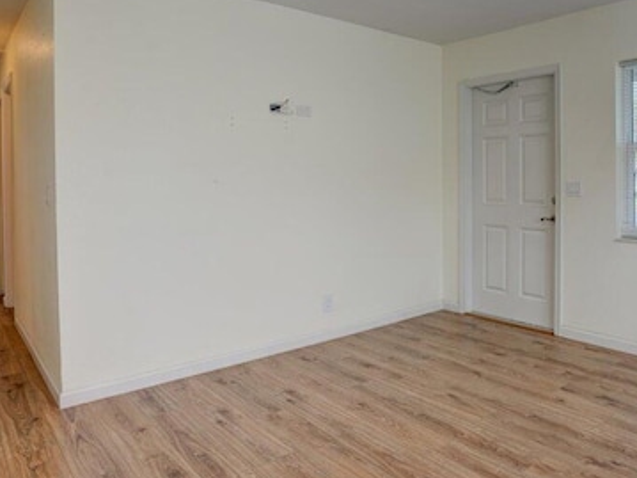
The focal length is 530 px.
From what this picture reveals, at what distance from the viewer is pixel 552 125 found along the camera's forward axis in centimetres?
419

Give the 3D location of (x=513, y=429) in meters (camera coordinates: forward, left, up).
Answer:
(2.75, -1.02, -0.99)

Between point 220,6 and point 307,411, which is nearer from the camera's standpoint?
point 307,411

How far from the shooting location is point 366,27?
14.7 feet

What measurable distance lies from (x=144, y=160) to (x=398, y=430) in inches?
88.2

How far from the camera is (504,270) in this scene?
15.7ft

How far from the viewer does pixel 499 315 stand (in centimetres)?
484

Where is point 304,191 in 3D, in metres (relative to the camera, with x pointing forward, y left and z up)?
(4.27, 0.09, 0.39)

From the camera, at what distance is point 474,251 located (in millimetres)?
5051

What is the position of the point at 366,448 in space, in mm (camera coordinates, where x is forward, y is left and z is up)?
(2707, -252, -1012)

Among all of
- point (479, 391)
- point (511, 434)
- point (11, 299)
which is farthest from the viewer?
point (11, 299)

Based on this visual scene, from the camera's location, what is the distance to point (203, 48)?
3.70 meters

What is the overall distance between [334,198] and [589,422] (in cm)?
252

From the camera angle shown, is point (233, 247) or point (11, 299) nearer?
point (233, 247)

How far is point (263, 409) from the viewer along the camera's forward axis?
10.6 ft

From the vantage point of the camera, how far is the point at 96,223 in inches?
136

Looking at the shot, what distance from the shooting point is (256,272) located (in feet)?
13.4

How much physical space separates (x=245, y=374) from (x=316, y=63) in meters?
2.38

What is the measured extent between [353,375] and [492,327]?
159 cm

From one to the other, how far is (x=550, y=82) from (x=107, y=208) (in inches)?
136

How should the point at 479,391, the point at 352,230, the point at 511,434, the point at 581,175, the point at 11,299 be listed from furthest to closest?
the point at 11,299
the point at 352,230
the point at 581,175
the point at 479,391
the point at 511,434

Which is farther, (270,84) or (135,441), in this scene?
(270,84)

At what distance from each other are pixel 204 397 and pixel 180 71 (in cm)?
206
